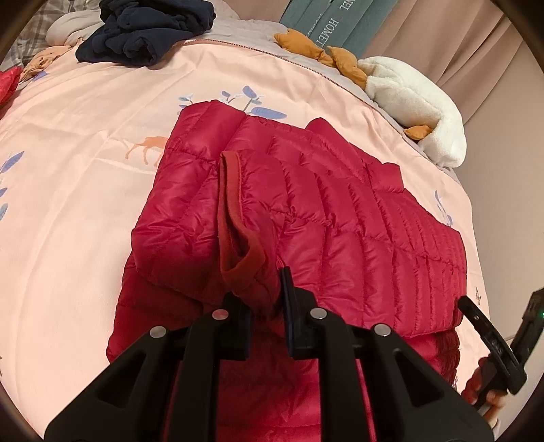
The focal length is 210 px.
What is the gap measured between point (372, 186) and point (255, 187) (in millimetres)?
218

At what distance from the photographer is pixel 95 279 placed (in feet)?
0.35

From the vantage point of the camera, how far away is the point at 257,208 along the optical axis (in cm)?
12.5

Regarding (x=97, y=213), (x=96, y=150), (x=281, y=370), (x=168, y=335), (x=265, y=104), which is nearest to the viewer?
(x=168, y=335)

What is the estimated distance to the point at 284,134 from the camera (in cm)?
20.8

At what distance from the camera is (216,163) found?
14.4 centimetres

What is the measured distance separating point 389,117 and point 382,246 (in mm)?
540

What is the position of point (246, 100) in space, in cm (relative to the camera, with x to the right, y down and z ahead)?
(-4.0, -20.7, 31.5)

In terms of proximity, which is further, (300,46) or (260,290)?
(300,46)

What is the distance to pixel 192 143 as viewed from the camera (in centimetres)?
13.7

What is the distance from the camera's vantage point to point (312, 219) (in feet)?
0.45

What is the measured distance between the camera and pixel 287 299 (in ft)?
0.29

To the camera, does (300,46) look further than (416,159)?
Yes

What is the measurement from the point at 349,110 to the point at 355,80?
22.3 centimetres

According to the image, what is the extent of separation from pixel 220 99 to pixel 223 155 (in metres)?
0.21

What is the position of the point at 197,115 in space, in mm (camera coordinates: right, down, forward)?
(-60, -88, 150)

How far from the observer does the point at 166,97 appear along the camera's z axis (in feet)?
0.80
